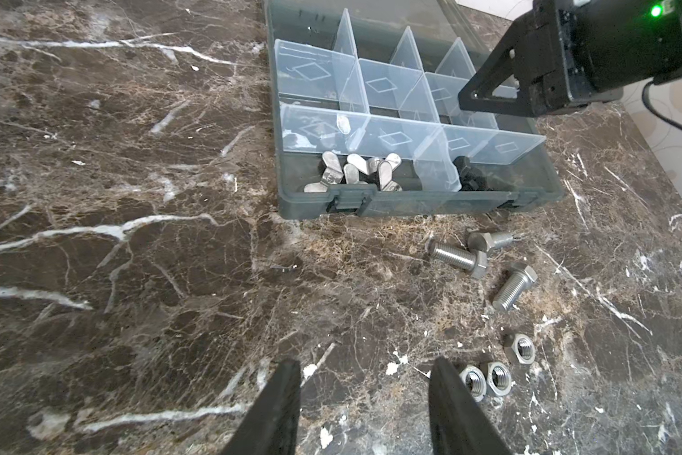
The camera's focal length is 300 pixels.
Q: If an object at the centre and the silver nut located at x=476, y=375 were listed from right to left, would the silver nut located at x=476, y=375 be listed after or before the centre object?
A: Before
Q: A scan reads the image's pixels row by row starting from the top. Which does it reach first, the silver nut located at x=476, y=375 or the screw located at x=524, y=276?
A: The screw
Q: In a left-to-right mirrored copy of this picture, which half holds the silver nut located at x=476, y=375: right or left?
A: Left
